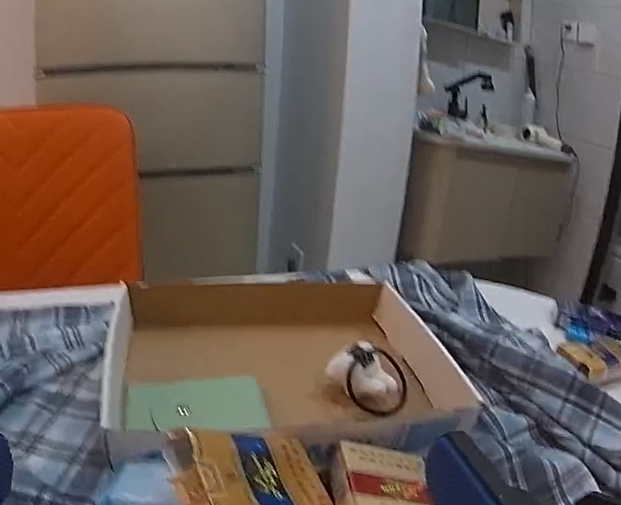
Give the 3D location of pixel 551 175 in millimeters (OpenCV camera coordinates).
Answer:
(916, -297, 1694)

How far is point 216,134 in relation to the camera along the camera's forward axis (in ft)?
3.575

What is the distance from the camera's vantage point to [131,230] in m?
0.625

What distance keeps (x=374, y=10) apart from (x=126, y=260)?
0.990m

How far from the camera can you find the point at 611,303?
6.962ft

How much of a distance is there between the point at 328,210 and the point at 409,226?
0.340m

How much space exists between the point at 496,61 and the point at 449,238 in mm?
945

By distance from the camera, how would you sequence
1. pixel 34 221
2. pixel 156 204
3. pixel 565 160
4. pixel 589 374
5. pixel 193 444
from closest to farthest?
1. pixel 193 444
2. pixel 589 374
3. pixel 34 221
4. pixel 156 204
5. pixel 565 160

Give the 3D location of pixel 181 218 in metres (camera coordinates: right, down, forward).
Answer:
(-0.297, -0.080, 1.120)

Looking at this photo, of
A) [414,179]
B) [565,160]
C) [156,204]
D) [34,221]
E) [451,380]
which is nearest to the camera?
[451,380]

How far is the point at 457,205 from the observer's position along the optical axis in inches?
60.66

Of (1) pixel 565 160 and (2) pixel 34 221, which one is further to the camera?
(1) pixel 565 160

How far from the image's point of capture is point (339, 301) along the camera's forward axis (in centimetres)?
45.0

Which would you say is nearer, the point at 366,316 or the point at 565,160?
the point at 366,316

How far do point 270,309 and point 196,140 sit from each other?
741mm

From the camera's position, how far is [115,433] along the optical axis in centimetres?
23.5

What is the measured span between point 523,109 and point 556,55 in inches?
12.31

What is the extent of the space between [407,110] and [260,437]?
1.265 meters

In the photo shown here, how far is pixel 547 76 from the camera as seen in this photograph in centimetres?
194.6

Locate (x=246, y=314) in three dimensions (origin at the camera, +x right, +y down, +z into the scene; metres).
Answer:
(-0.056, 0.054, 0.427)

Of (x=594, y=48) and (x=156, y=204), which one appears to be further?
(x=594, y=48)

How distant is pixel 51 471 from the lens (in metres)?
0.242

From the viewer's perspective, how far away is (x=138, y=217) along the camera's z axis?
634 millimetres
